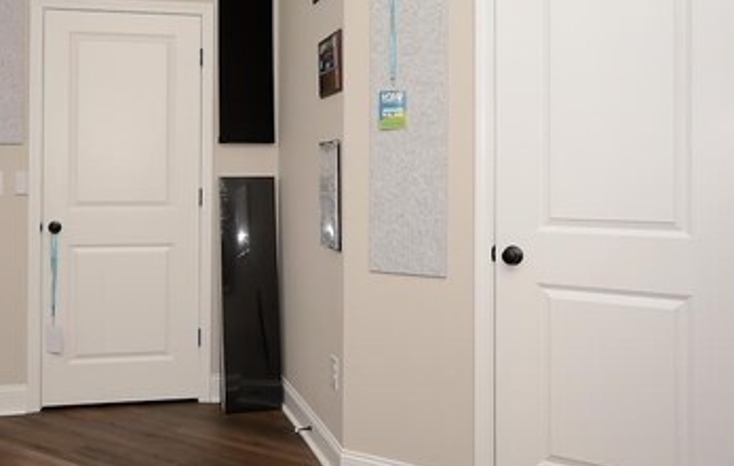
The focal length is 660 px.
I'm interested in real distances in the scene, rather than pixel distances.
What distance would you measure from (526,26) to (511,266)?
0.83m

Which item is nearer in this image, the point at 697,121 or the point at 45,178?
the point at 697,121

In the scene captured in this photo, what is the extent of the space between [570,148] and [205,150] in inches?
79.5

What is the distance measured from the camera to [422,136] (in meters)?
2.55

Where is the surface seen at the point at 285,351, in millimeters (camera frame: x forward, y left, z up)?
(3649, 456, -640)

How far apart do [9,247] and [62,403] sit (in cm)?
89

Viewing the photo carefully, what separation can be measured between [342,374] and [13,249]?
1.90 m

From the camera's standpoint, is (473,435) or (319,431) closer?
(473,435)

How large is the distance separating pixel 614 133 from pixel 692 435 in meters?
0.95

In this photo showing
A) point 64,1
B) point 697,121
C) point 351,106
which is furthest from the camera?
point 64,1

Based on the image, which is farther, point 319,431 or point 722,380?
point 319,431

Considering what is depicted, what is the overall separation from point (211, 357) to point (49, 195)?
127cm

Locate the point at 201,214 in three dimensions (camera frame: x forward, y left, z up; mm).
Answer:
(3629, 933, 106)

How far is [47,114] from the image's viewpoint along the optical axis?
10.8 ft

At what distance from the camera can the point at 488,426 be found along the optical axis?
2518 millimetres

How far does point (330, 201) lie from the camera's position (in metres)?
2.90

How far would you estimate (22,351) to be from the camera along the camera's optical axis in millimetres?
3322

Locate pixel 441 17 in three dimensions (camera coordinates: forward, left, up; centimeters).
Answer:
(249, -26, 79)

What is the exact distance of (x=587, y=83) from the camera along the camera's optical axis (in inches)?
91.4

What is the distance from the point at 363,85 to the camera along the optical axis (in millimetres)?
2650

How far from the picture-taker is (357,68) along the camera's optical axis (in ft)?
8.71

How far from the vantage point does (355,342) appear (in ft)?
8.90

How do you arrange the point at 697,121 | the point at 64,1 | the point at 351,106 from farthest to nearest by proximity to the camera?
the point at 64,1 > the point at 351,106 > the point at 697,121
